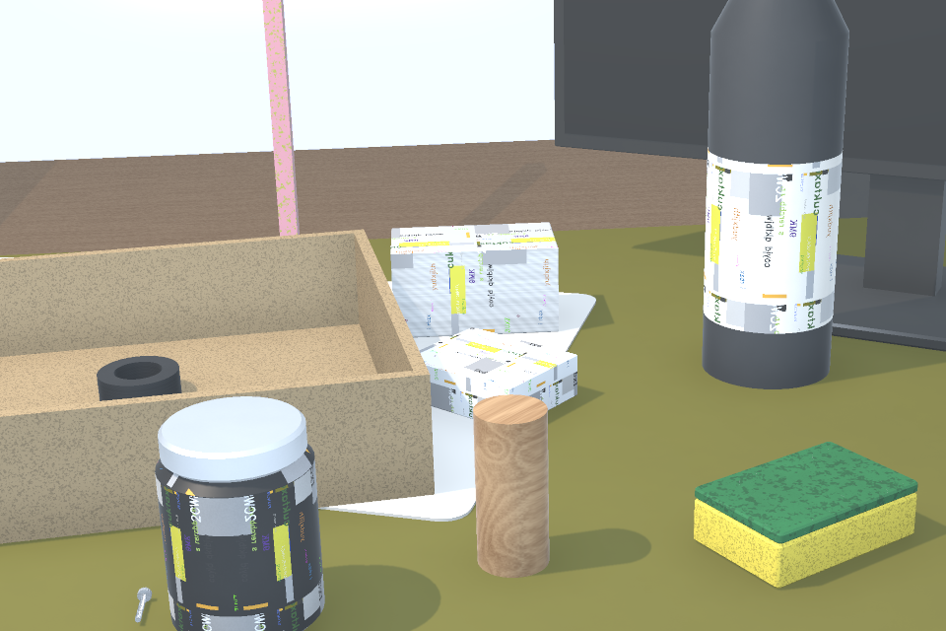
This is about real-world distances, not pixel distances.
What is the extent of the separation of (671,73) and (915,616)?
1.833ft

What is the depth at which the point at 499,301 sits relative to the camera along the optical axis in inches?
42.83

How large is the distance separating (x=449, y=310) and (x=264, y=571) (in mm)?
429

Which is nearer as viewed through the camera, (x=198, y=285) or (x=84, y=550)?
(x=84, y=550)

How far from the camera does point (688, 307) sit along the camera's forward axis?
3.767ft

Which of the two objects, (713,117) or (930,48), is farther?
(930,48)

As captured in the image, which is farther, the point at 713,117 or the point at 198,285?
the point at 198,285

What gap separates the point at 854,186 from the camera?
3641 millimetres

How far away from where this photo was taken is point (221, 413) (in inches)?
27.92

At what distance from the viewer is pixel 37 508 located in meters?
0.81

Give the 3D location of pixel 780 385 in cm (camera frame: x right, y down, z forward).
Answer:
(20.7, 4.7, 98.7)

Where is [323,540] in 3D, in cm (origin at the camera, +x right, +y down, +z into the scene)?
(-8.2, 12.4, 80.6)

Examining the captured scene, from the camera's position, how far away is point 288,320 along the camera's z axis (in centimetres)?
110.6

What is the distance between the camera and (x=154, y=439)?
80.6 cm

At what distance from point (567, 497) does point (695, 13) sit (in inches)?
18.05

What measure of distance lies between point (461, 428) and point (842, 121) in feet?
1.03

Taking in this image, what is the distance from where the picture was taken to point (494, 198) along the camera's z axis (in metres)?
4.73
